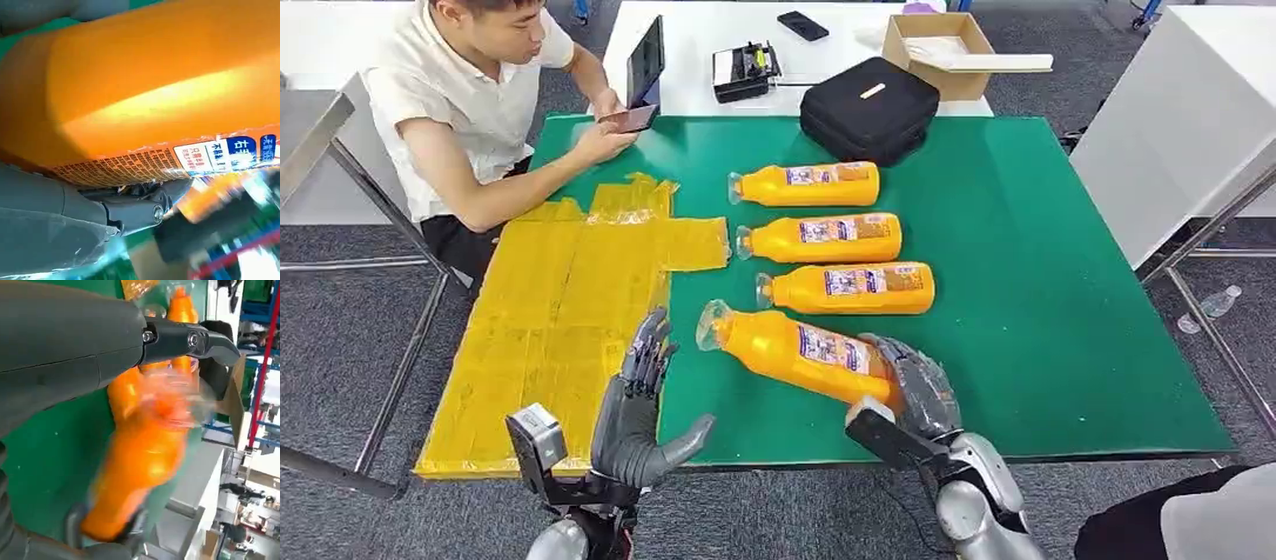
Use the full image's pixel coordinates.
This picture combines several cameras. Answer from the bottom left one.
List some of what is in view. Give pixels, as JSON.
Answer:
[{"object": "bottle", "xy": [149, 448]}]

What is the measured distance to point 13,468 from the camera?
0.340m

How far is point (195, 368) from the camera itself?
0.661 metres

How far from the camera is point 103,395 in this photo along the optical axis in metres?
0.479

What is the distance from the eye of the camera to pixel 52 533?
1.388 ft

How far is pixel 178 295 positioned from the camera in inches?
22.06

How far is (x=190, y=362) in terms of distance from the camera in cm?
63.7

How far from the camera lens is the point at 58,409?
0.390m

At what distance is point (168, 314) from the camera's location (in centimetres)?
58.5
